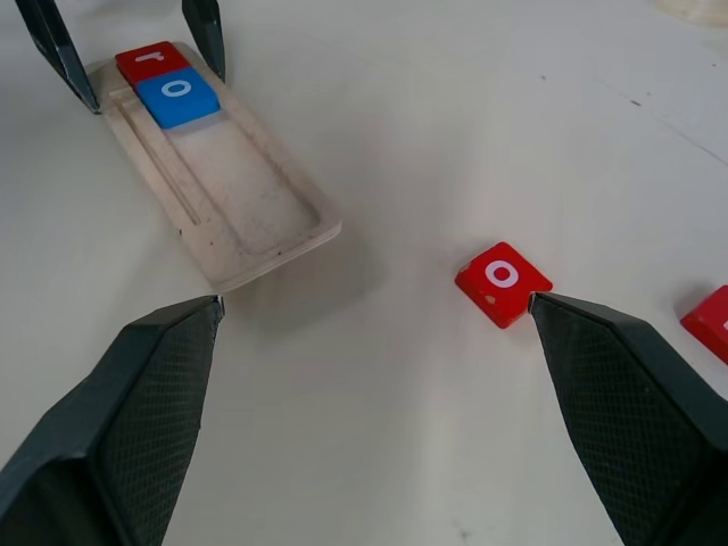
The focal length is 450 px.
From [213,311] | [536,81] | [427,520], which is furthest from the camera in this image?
[536,81]

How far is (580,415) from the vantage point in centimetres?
8.2

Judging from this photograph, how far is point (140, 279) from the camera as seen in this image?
19.6cm

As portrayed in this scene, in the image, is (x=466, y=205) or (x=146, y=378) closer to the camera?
(x=146, y=378)

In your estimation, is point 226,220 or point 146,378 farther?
point 226,220

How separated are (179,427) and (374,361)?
111 mm

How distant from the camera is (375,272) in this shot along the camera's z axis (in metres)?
0.205

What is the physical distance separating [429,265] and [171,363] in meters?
0.151

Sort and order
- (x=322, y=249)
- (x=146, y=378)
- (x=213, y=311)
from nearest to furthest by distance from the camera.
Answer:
(x=146, y=378), (x=213, y=311), (x=322, y=249)

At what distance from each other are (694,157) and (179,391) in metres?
0.317

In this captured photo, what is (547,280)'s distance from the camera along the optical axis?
19.7cm

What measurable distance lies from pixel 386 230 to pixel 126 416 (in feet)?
0.557

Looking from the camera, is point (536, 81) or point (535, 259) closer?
point (535, 259)

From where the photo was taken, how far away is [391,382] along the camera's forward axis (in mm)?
176

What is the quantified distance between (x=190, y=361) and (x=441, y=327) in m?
0.128

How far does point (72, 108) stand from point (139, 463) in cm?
25.9

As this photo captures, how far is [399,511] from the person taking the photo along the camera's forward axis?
0.489ft

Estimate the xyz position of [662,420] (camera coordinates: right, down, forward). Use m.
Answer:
(0.042, 0.020, 0.061)

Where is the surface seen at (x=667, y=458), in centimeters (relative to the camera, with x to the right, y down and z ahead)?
(4.2, 2.5, 6.0)

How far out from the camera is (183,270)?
198 mm

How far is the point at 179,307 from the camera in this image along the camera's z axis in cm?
9.0

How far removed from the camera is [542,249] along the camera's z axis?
0.219 meters

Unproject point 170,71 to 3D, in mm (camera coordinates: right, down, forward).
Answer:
(-107, -115, 254)
